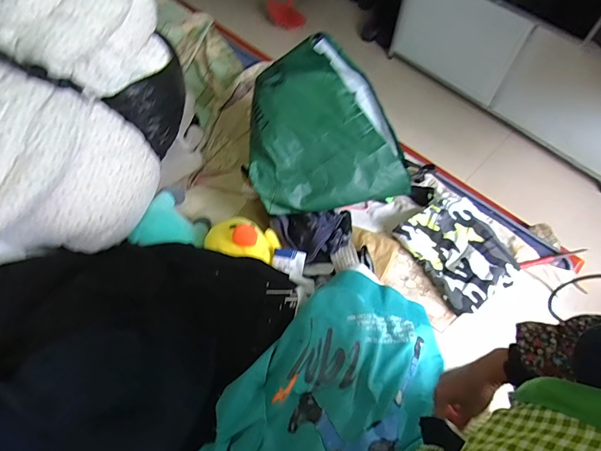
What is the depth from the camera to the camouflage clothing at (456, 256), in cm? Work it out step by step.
Edges: (424, 209), (492, 295)
True size across the line of sight ~ 24.3 cm
Apparent size = sqrt((492 - 424)**2 + (295 - 209)**2) = 110 px
Focal length ~ 380 px
Distance = focal length * true size / apparent size = 380 * 24.3 / 110 = 83.9 cm
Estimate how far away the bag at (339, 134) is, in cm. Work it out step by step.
Edges: (321, 32), (321, 211)
True size across the line of sight ~ 39.3 cm
Apparent size = 211 - 32 = 179 px
Distance = focal length * true size / apparent size = 380 * 39.3 / 179 = 83.4 cm
